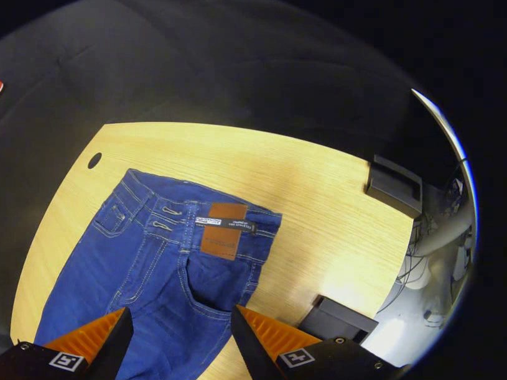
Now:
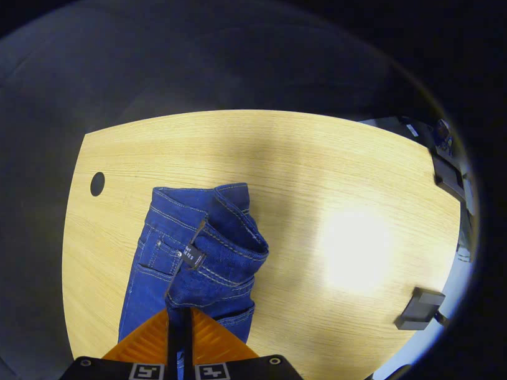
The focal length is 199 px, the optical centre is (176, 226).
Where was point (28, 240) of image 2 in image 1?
[25, 186]
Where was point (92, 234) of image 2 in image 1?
[74, 197]
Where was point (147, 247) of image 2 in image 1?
[106, 208]
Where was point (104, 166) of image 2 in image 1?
[106, 149]
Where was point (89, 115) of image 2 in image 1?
[114, 110]
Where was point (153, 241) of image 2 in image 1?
[111, 205]
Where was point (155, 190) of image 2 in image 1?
[129, 170]
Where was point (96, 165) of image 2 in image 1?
[100, 147]
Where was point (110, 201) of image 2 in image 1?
[97, 174]
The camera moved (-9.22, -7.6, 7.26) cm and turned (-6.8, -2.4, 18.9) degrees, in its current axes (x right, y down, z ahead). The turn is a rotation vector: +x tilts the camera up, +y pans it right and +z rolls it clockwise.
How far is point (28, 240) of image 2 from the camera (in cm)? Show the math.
In image 1: (25, 186)
Lens distortion: too large to triangulate
Depth by eye ≈ 39.2 cm
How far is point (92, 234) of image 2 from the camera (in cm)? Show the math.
In image 1: (74, 197)
Lens distortion: too large to triangulate
Depth by eye ≈ 40.9 cm
